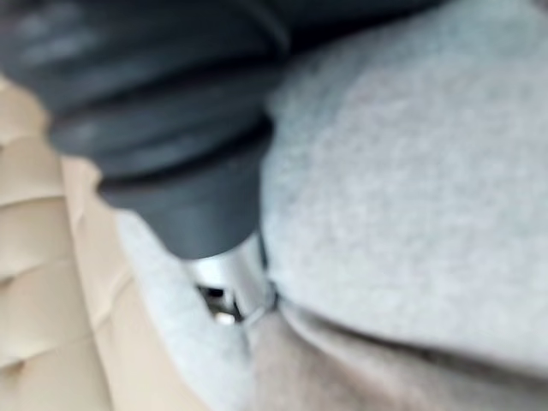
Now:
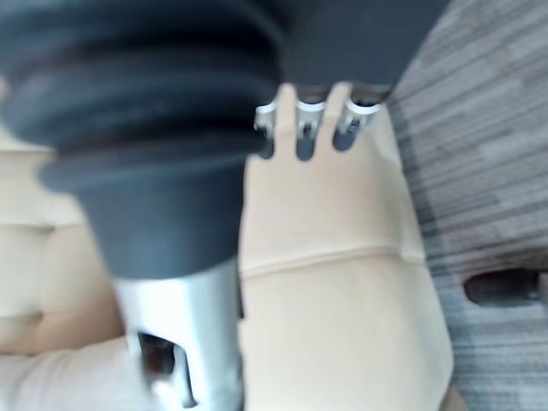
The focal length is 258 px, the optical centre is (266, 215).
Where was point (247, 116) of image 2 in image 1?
on the gripper
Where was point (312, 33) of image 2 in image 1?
moved
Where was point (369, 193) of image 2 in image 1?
hidden
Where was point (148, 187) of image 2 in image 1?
moved
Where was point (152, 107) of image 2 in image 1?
on the gripper
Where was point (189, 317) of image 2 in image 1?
moved
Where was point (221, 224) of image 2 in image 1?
on the gripper
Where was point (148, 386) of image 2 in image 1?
on the gripper
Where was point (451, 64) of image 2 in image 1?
out of view
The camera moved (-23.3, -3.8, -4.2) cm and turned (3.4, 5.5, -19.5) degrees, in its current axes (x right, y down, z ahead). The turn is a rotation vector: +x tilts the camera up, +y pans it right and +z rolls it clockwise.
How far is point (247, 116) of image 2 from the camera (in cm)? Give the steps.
In image 1: it moves with the camera, so can't triangulate
Depth by eye ~ 6.0 cm
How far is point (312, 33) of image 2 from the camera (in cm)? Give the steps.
In image 1: it moved, so can't triangulate
Depth by eye ~ 6.6 cm
